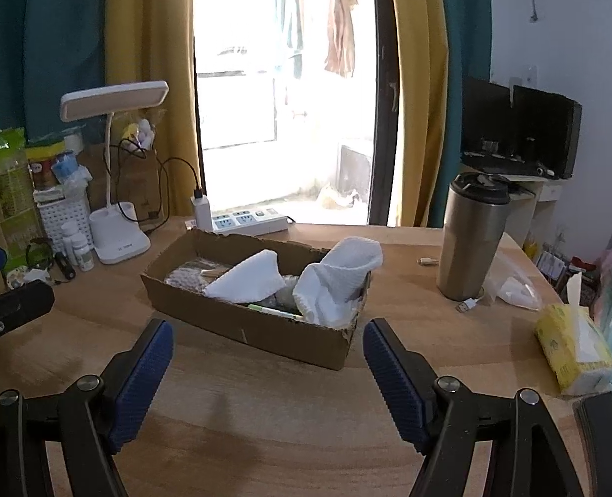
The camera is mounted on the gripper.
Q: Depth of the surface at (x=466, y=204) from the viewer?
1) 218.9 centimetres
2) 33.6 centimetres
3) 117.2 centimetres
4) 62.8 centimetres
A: 2
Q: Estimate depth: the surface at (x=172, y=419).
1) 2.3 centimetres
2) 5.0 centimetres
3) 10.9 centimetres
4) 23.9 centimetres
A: 4
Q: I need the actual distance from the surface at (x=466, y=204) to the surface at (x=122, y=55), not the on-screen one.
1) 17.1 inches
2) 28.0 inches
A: 2
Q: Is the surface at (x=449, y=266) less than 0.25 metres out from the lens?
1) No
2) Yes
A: 1
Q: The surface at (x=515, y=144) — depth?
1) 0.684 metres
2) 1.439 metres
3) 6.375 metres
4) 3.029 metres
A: 2
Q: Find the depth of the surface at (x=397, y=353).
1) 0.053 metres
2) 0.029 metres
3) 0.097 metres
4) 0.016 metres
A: 3
